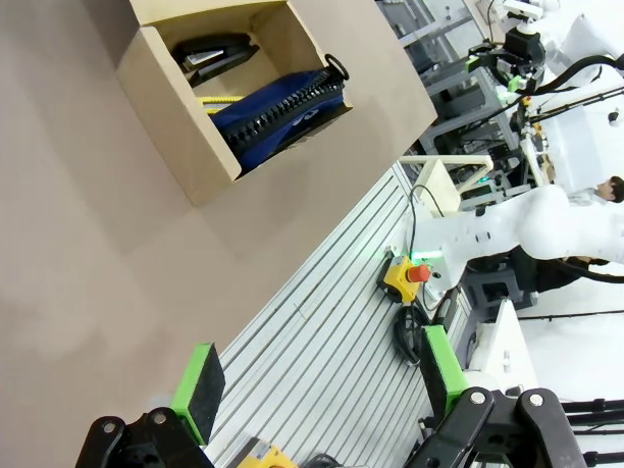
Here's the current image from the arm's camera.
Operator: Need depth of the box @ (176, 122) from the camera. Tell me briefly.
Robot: Estimated at 0.325 metres.
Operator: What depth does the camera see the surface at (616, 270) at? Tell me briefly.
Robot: 2.155 metres.
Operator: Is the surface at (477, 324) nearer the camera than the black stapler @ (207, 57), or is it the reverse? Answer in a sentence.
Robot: That's the black stapler @ (207, 57).
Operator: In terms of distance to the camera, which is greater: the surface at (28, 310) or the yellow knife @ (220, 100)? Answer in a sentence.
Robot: The yellow knife @ (220, 100) lies farther out.
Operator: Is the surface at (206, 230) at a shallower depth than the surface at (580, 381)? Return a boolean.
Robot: True
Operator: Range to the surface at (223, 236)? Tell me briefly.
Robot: Estimated at 0.407 metres.
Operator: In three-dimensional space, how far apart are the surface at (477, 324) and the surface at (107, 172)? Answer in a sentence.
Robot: I'd say 2.859 metres.
